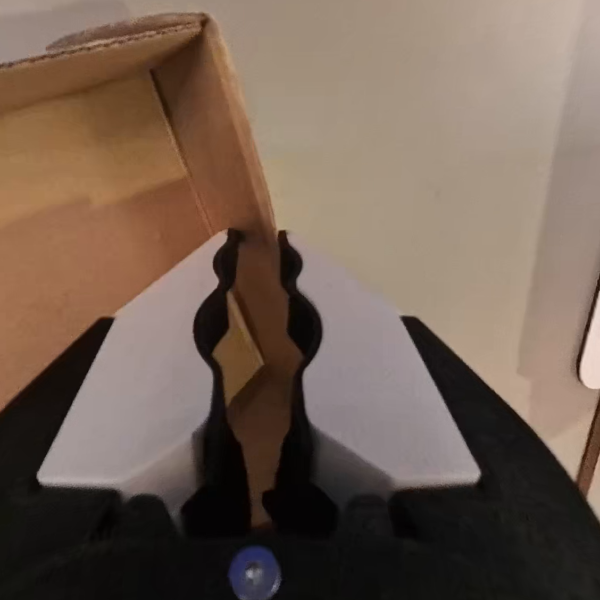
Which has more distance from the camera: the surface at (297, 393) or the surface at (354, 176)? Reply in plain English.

The surface at (354, 176) is deeper.

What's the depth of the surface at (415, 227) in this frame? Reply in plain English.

The depth is 217mm.

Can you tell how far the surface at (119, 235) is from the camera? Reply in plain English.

Approximately 134mm.

